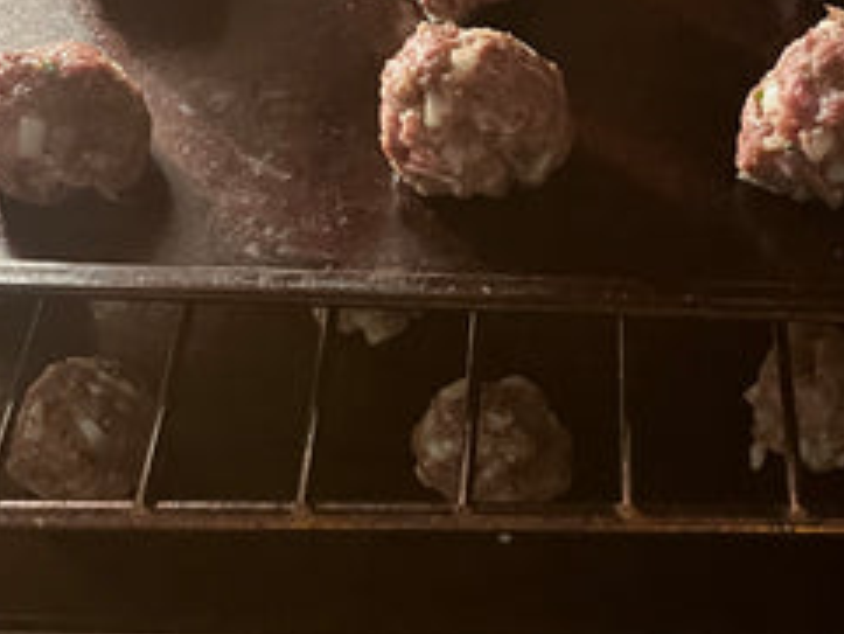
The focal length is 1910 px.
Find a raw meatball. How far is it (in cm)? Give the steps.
Pixel: (471, 113)
Endpoints: (383, 89), (569, 138)
Apparent span = √((569 − 383)² + (138 − 89)²) = 192 px
Real span ≈ 4.5 cm
Distance from the camera = focal length × real span / apparent span = 1910 × 4.5 / 192 = 44.8 cm
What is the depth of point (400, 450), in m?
0.456
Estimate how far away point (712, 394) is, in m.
0.454
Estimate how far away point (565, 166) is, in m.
0.469
